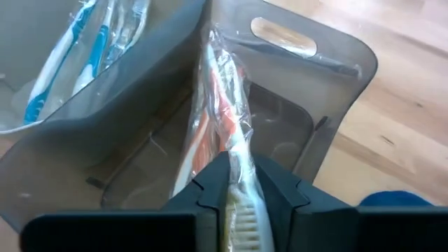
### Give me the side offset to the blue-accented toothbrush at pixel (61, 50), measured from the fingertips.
Left 135 mm

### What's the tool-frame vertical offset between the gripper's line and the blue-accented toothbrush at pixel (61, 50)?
Up 48 mm

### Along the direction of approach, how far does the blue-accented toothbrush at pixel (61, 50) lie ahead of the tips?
87 mm

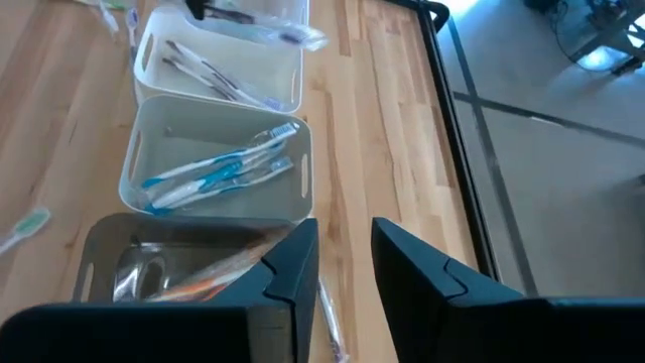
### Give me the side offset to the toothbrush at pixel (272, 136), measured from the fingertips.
Left 69 mm

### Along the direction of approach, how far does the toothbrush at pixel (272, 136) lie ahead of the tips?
292 mm

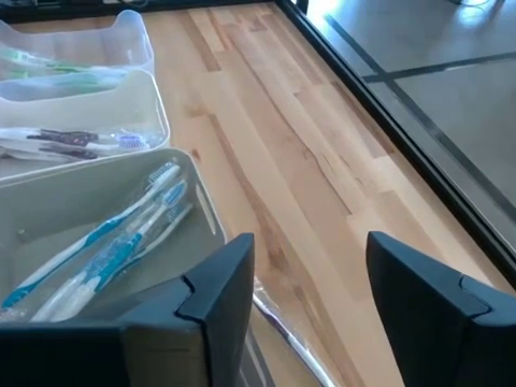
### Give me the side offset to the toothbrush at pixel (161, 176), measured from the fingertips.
Left 129 mm

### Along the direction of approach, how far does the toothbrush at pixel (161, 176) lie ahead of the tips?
222 mm

